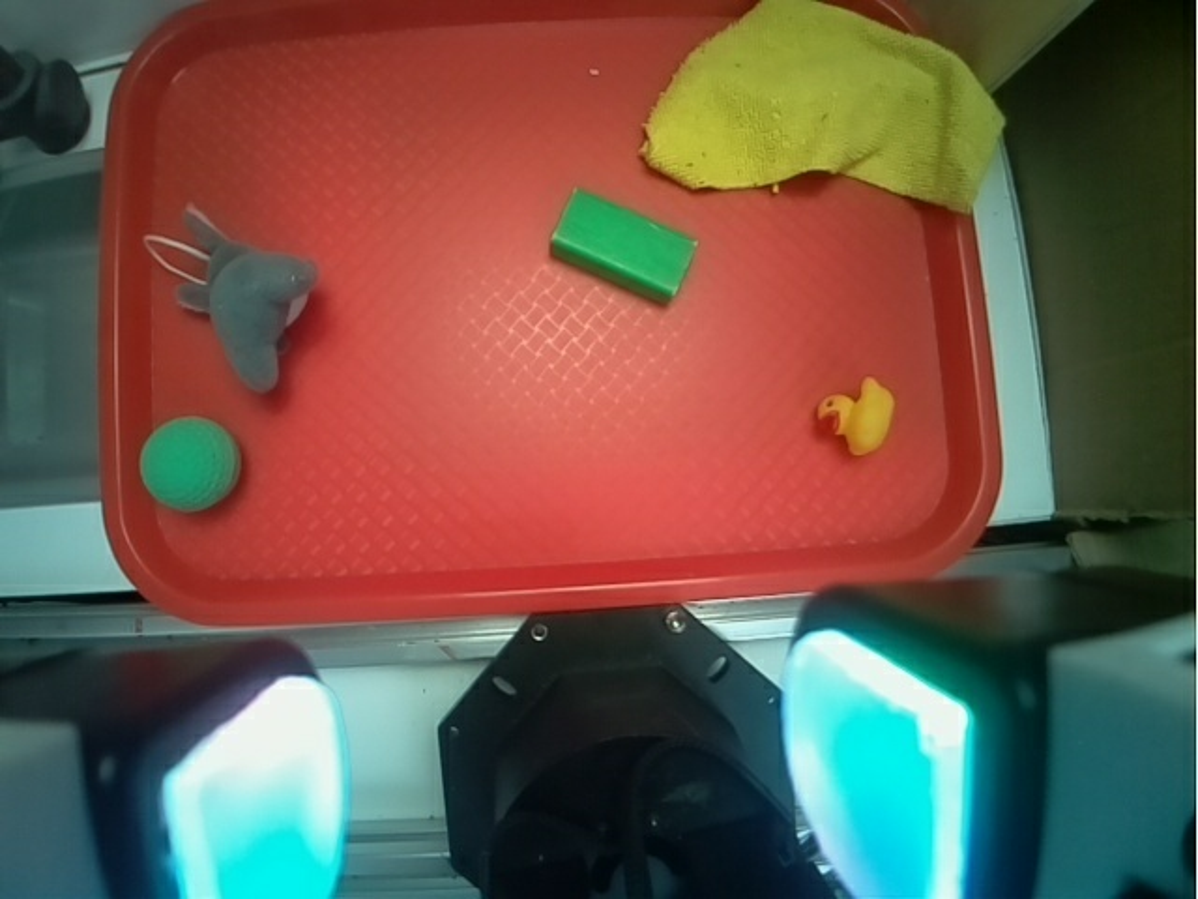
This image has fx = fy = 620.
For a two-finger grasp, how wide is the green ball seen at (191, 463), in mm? 39
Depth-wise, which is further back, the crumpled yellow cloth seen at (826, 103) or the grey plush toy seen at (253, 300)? crumpled yellow cloth
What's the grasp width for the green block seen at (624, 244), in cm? 3.1
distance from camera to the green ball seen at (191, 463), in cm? 25.1
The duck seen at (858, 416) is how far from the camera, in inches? 10.3
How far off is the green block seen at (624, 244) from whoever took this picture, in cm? 27.3
